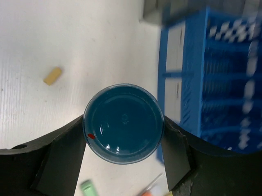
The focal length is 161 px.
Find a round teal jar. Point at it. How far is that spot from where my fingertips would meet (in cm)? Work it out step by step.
Where the fingertips would meet: pixel (124, 118), depth: about 14.9 cm
Round teal jar: pixel (123, 114), depth: about 13.2 cm
Ahead = object depth - fingertip depth = 13.2 - 14.9 = -1.7 cm
Right of the fingertips: about 0.0 cm
Down from the fingertips: about -0.5 cm
Straight-line distance = sqrt(ahead^2 + right^2 + down^2) = sqrt((-1.7)^2 + 0.0^2 + (-0.5)^2) = 1.8 cm
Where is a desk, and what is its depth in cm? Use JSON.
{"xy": [49, 40], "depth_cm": 27.9}
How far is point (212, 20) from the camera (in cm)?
29.1
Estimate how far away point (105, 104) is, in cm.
13.0
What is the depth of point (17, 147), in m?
0.076
